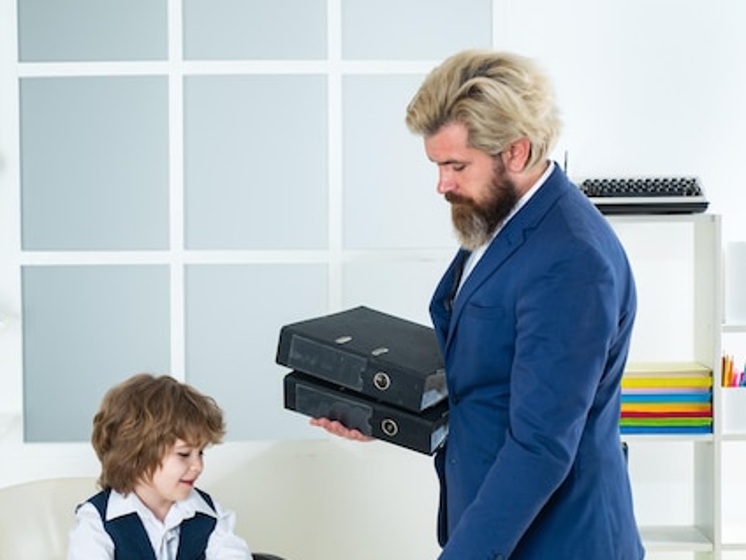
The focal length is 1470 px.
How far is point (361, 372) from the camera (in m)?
2.721
